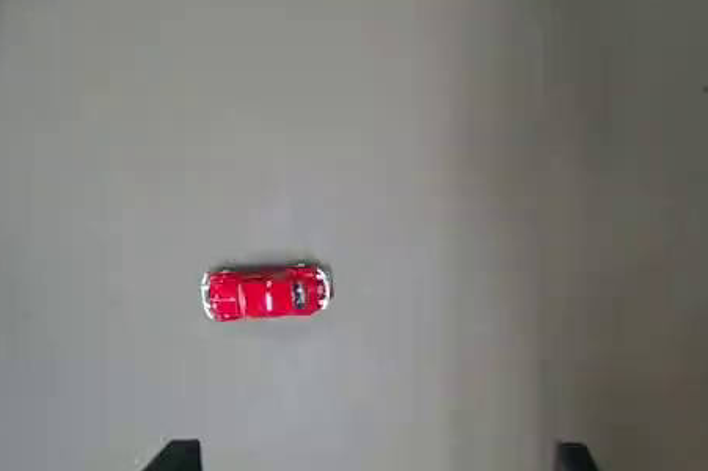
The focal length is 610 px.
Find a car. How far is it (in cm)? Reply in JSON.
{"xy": [266, 295], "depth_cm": 54.4}
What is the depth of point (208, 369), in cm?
58.4
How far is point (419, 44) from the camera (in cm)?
53.3
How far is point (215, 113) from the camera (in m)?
0.542
